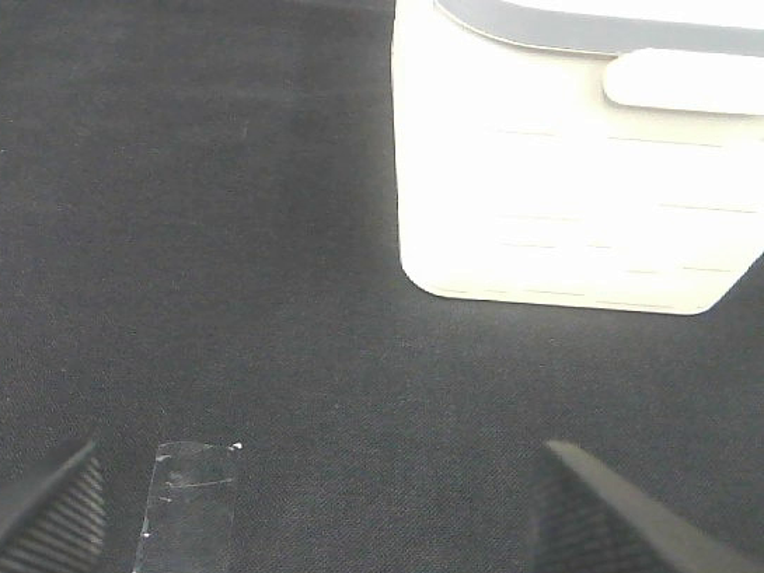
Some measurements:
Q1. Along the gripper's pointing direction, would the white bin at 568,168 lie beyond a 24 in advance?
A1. No.

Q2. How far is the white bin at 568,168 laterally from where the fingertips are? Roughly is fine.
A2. 0.14 m to the right.

